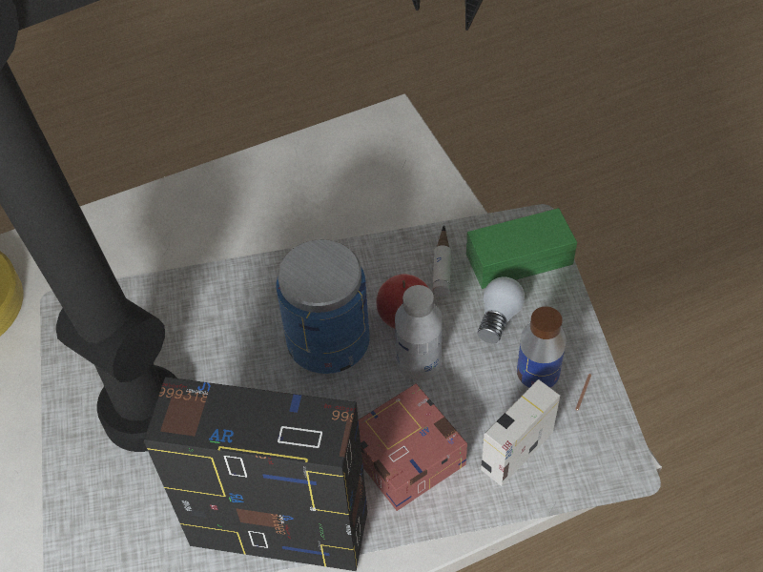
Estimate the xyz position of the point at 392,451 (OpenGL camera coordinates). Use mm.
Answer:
(10, -158, -1029)

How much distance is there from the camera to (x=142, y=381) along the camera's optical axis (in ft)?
3.369

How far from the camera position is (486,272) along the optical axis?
1173mm

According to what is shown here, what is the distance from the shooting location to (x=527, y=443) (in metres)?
1.037

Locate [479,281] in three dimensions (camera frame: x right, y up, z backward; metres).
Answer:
(0.109, 0.005, -1.199)

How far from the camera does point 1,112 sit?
2.347 ft

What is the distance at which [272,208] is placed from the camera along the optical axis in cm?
127.8

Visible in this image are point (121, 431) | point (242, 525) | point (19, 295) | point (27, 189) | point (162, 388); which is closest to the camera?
point (27, 189)

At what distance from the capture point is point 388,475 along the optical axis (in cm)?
101.4

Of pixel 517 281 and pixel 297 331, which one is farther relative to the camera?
pixel 517 281

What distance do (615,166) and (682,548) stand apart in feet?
2.602

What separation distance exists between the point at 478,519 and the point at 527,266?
0.978 feet

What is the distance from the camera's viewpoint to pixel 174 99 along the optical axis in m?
2.271

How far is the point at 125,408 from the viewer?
1.052m

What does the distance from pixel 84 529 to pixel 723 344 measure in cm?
121.2

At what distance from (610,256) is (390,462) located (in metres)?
1.072

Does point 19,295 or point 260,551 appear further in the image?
point 19,295
